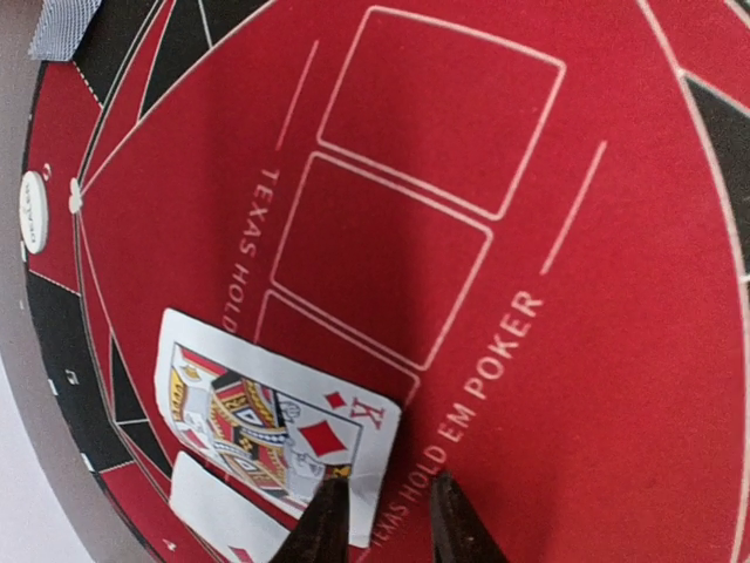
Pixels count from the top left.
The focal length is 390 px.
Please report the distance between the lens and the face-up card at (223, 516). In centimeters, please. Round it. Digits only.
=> 14
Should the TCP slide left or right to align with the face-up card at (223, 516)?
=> left
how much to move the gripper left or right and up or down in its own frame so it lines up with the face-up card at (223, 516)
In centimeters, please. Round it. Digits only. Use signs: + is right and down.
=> (-7, 5)
